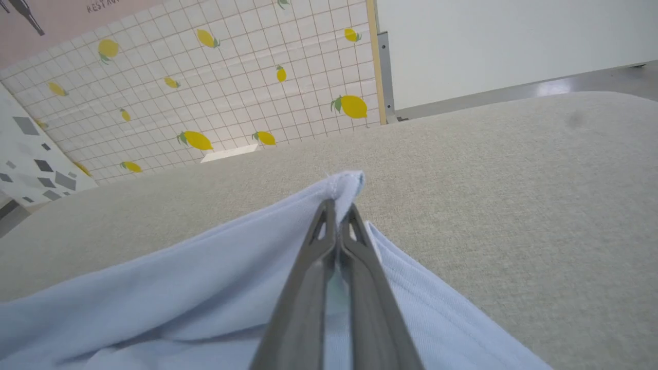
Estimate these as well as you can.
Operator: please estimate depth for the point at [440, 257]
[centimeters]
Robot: 18 centimeters
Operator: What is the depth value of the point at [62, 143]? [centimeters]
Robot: 96 centimeters
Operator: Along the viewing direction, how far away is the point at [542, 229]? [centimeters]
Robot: 18 centimeters
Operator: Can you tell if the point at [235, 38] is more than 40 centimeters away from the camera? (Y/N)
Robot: Y
